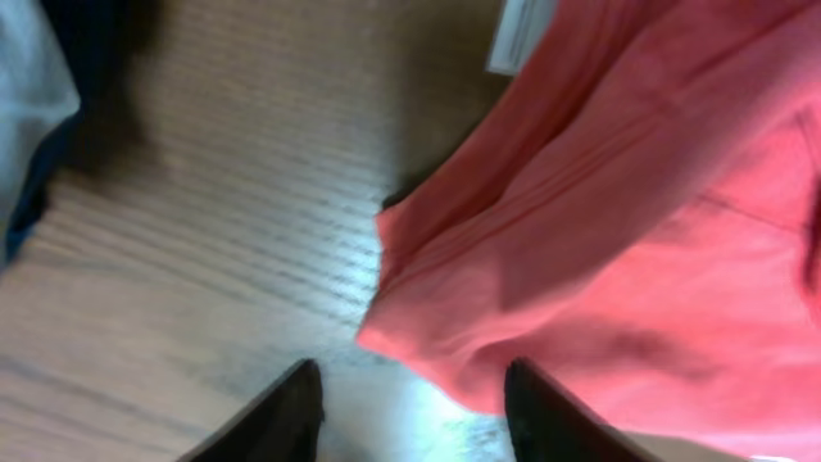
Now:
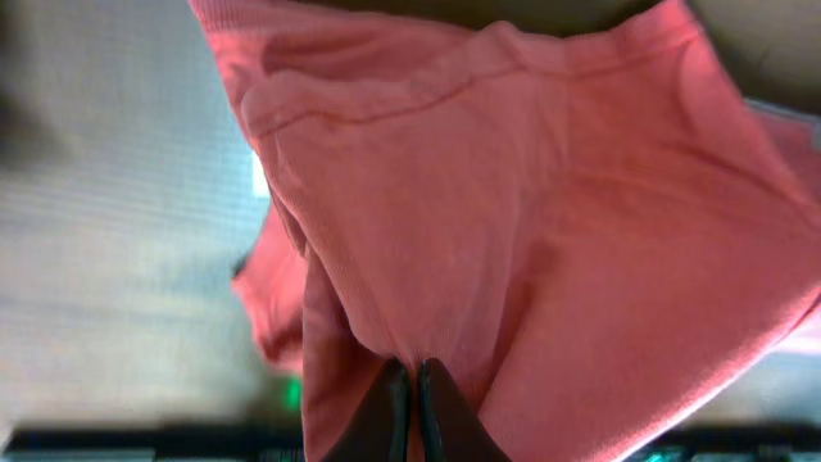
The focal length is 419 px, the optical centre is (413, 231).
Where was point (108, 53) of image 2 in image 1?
[245, 50]
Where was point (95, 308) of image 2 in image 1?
[119, 401]
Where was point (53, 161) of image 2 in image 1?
[139, 183]
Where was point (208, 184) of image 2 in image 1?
[314, 237]
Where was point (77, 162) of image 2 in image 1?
[165, 188]
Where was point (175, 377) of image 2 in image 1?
out of view
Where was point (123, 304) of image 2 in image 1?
[156, 402]
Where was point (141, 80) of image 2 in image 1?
[272, 86]
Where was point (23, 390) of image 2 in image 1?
out of view
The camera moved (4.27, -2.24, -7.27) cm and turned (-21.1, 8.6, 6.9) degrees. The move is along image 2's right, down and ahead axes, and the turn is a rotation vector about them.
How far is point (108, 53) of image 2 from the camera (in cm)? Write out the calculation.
Match in image 1: (245, 50)
Lens distortion: small
With the camera's turn undone = (245, 50) rotated by (21.1, -8.6, -6.9) degrees = (61, -175)
Parallax in y = -175 - 53 = -228 px
Pixels from centre = -175 - 231 = -406 px
Depth = (focal length × move down - pixels from centre × move ahead) / parallax = (419 × (-2.24) - (-406) × (-7.27)) / (-228) = (-938.56 - 2951.62) / (-228) = -3890.18 / (-228) = 17.1 cm
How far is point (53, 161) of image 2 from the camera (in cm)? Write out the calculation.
Match in image 1: (139, 183)
Lens distortion: small
With the camera's turn undone = (139, 183) rotated by (21.1, -8.6, -6.9) degrees = (-17, 42)
Parallax in y = 42 - 161 = -119 px
Pixels from centre = 42 - 231 = -189 px
Depth = (focal length × move down - pixels from centre × move ahead) / parallax = (419 × (-2.24) - (-189) × (-7.27)) / (-119) = (-938.56 - 1374.03) / (-119) = -2312.59 / (-119) = 19.4 cm
